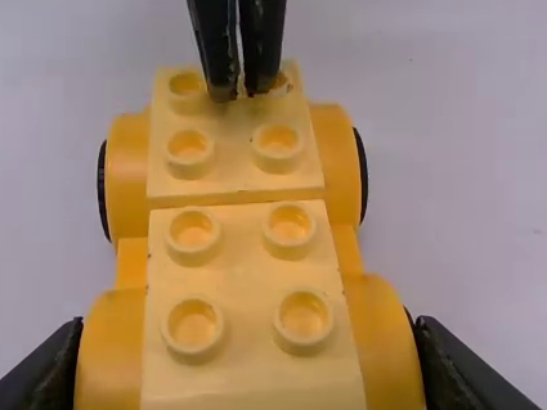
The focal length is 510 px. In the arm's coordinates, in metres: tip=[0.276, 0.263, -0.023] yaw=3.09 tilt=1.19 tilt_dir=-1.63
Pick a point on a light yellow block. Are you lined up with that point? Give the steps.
Light yellow block: at (252, 381)
Going straight down, the gripper lands at: (253, 350)
Offset right in the image ≈ 0.001 m
Offset up in the image ≈ -0.011 m
Image right, in the arm's axes = (cos(yaw), sin(yaw)) = (cos(3.09), sin(3.09)) = (-0.999, 0.052)
Image up, in the arm's axes = (-sin(yaw), cos(yaw)) = (-0.052, -0.999)
Move = offset right * image right + offset up * image up = 0.001 * (-0.999, 0.052) + (-0.011) * (-0.052, -0.999) = (0.000, 0.011) m
Target = tip + move = (0.276, 0.263) + (0.000, 0.011) = (0.276, 0.274) m
Length of the move = sqrt(0.000^2 + 0.011^2) = 0.011 m
Lined up (within 0.02 m)? 0.011 < 0.02, so yes
